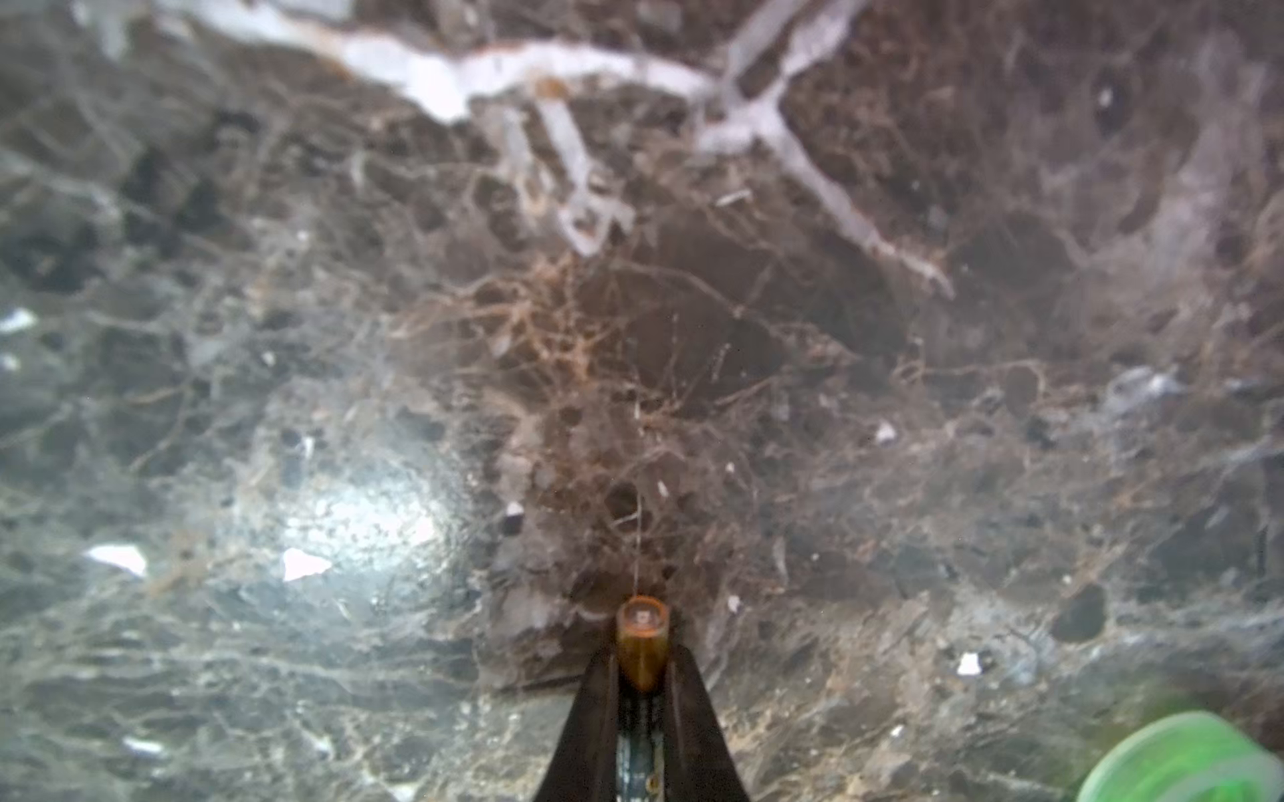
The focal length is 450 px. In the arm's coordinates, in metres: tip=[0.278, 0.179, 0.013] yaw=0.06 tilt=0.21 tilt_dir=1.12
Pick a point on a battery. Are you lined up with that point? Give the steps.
Battery: at (643, 629)
Going straight down, the gripper lands at: (631, 672)
Offset right in the image ≈ 0.002 m
Offset up in the image ≈ 0.013 m
Image right, in the arm's axes = (cos(yaw), sin(yaw)) = (cos(0.06), sin(0.06)) = (0.998, 0.060)
Image up, in the arm's axes = (-sin(yaw), cos(yaw)) = (-0.060, 0.998)
Move = offset right × image right + offset up × image up = 0.002 × (0.998, 0.060) + 0.013 × (-0.060, 0.998) = (0.001, 0.013) m
Target = tip + move = (0.278, 0.179) + (0.001, 0.013) = (0.279, 0.192) m
Length of the move = √(0.001² + 0.013²) = 0.013 m
Lined up (within 0.02 m)? 0.013 < 0.02, so yes
